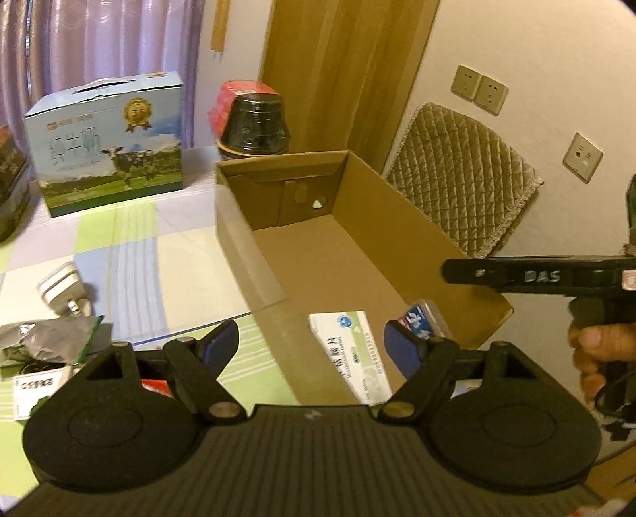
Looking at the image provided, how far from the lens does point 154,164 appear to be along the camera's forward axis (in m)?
0.433

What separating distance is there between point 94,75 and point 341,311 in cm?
138.8

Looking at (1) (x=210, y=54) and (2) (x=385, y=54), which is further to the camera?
(1) (x=210, y=54)

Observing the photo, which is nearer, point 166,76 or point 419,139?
point 166,76

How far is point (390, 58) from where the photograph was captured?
2.250ft

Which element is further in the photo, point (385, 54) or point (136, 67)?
point (136, 67)

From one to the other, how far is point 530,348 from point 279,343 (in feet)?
2.556

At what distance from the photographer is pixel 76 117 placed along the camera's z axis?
300mm

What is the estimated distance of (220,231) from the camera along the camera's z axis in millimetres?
400

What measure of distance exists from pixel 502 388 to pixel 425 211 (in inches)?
31.57

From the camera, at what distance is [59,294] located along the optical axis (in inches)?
9.70

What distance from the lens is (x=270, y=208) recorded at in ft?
1.450

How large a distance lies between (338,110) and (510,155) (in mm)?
466

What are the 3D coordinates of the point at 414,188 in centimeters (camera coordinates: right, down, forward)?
(29.6, -19.0, 81.9)

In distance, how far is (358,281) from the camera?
16.96 inches

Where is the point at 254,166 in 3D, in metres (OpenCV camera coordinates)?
(-0.078, -0.113, 0.374)

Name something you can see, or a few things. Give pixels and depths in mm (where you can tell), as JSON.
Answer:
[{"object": "black jar", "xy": [254, 119], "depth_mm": 434}, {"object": "white label card", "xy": [36, 392]}, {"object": "milk carton", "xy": [107, 143], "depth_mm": 360}, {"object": "silver foil pack", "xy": [52, 338]}, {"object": "open cardboard box", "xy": [239, 223], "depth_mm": 296}, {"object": "white charger plug", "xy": [64, 294], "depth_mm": 253}]

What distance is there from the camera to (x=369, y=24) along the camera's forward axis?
1.900 feet
